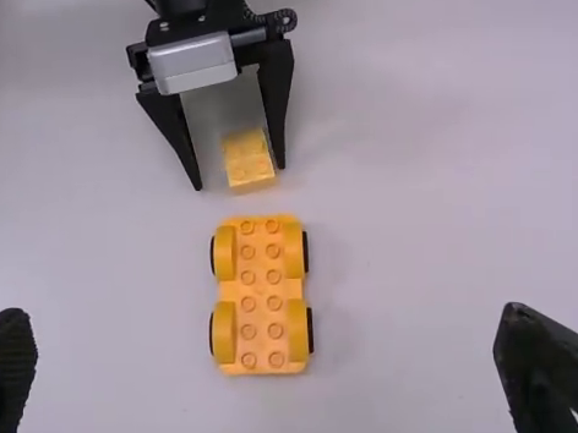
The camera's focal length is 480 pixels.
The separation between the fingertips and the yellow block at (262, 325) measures 20 centimeters.
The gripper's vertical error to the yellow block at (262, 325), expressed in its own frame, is 14 centimeters down.
